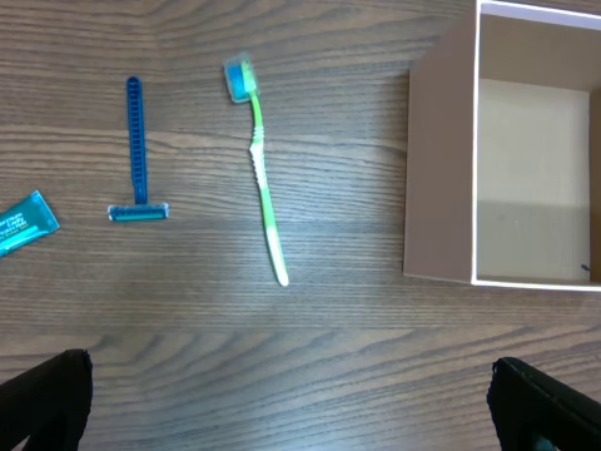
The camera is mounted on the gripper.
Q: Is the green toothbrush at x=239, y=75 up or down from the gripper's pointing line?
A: up
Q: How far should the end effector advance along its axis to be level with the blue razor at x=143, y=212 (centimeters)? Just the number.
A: 20.9
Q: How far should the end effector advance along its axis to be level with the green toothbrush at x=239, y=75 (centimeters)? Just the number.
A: 27.5
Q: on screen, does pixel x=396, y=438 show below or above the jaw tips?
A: Below
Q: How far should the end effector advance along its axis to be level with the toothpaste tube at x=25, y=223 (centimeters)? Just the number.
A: 19.6
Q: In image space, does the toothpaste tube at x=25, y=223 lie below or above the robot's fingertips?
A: Above
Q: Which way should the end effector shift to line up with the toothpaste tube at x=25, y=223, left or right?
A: left
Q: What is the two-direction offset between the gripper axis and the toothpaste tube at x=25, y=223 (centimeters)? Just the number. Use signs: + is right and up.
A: [-19.6, -5.7]
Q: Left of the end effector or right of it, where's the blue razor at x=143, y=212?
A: left
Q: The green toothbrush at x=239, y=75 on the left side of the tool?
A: Yes
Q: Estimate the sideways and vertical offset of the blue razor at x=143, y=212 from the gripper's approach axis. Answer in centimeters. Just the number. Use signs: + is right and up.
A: [-11.2, -5.3]
